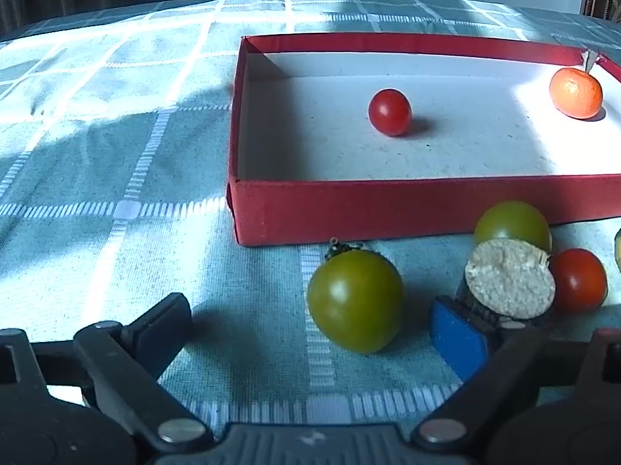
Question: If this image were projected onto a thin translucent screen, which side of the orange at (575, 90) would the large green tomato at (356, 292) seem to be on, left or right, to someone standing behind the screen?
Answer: right

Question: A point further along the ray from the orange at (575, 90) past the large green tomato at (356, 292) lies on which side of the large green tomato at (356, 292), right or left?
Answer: left

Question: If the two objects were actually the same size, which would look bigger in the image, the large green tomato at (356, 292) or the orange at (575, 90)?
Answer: the large green tomato

